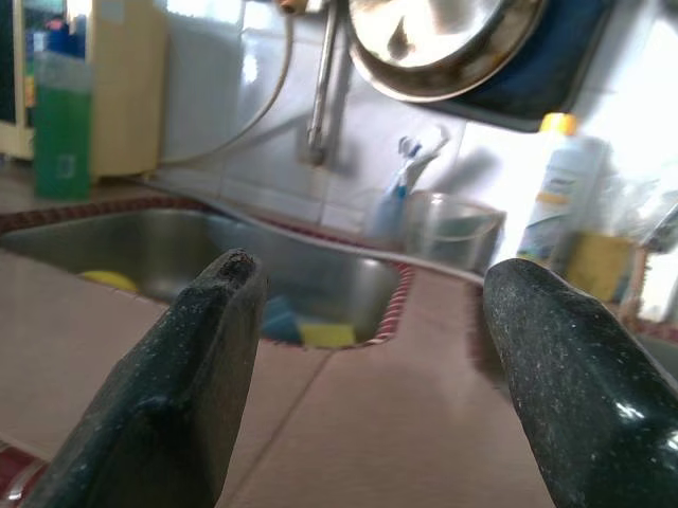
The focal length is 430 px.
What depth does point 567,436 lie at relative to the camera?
2.64 inches

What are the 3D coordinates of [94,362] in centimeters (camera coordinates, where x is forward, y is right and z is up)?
(24.3, -14.2, -6.5)

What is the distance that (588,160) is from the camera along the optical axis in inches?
20.83

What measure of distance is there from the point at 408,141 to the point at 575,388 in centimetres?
52.7

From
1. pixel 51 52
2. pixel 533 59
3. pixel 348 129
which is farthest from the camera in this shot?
pixel 348 129

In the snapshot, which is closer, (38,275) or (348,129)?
(38,275)

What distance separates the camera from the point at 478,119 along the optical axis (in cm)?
61.5

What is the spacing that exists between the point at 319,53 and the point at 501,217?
374mm

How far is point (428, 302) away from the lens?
46.1 cm

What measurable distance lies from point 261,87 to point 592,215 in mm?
545

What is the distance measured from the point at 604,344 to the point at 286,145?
68.1cm

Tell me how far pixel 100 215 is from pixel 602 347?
23.92 inches

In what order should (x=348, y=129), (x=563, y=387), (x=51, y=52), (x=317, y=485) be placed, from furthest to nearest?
(x=348, y=129), (x=51, y=52), (x=317, y=485), (x=563, y=387)

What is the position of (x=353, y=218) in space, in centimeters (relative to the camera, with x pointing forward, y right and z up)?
(70.2, 2.0, 5.2)

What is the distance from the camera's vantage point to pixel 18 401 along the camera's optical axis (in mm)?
203

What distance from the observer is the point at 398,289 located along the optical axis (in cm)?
49.0

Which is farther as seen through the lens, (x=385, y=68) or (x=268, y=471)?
(x=385, y=68)

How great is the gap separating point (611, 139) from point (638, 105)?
0.169ft

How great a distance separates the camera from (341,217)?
707 millimetres

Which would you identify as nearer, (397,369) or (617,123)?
(397,369)

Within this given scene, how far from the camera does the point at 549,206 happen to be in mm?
534

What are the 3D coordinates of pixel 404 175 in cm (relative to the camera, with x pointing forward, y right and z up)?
(59.3, 8.8, 10.5)

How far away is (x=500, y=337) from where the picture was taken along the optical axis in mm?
97
